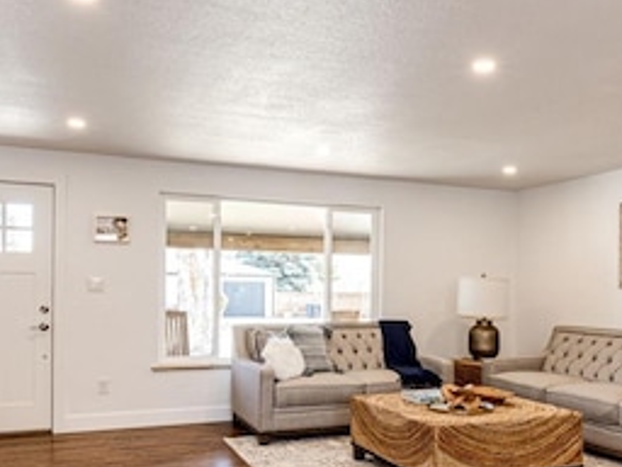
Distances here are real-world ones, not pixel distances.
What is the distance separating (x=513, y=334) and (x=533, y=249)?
37.4 inches

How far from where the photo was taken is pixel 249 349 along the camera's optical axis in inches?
227

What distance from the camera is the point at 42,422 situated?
5.39 m

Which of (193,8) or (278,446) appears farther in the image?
(278,446)

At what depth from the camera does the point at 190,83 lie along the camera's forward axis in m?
3.59

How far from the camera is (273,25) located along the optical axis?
2.77 m

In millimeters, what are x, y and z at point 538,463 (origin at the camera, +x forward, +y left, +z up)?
(3828, -1368, -1381)

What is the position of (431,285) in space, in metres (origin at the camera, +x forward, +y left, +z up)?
(6.74, -1.26, -0.55)

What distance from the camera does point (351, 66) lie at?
3257 millimetres

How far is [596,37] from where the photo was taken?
9.28ft

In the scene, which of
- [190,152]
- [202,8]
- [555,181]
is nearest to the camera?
[202,8]

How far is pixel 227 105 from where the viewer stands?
13.1 ft

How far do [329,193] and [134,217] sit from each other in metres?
1.81

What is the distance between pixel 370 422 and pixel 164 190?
2.78 metres

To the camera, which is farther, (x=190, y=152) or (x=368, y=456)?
(x=190, y=152)

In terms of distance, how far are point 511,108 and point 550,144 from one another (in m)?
1.11

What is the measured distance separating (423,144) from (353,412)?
6.63 ft

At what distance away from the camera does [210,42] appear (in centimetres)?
299

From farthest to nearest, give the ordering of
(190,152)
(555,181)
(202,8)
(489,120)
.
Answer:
(555,181)
(190,152)
(489,120)
(202,8)

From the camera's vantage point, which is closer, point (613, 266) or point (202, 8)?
point (202, 8)

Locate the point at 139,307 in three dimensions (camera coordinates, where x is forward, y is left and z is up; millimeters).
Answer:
(5710, 1445, -648)

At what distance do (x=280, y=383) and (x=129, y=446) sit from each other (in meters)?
1.21

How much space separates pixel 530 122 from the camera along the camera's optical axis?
4278 mm
